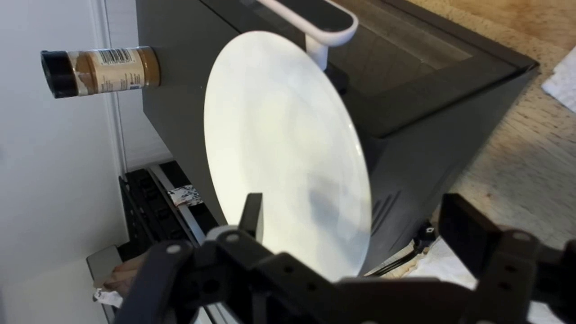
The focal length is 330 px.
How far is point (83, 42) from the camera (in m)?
1.302
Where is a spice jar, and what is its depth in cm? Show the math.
Location: (113, 69)
Edge pixels: (100, 49), (102, 93)
Apparent span = sqrt((102 - 100)^2 + (93 - 49)^2) = 44 px
Actual span ≈ 4.3 cm
Distance = focal length * actual span / apparent span = 330 * 4.3 / 44 = 32.2 cm
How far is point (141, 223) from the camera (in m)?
1.609
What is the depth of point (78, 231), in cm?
183.5
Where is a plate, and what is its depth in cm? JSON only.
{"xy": [283, 125], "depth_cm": 18.6}
